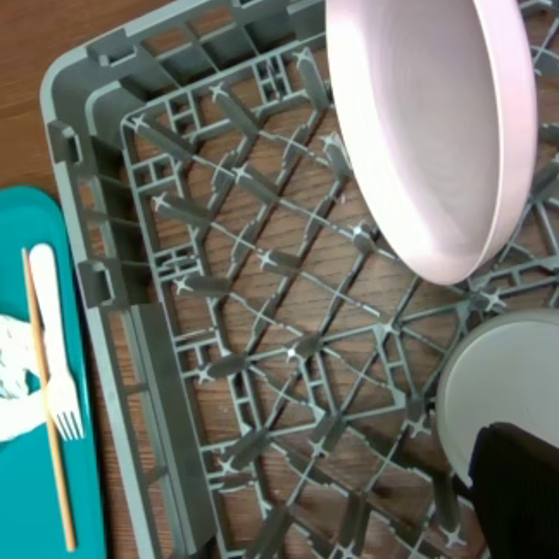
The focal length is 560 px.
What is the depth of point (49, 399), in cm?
44.1
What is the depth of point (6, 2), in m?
0.514
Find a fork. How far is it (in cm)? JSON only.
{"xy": [62, 395], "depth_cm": 43.8}
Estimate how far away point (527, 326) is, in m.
0.268
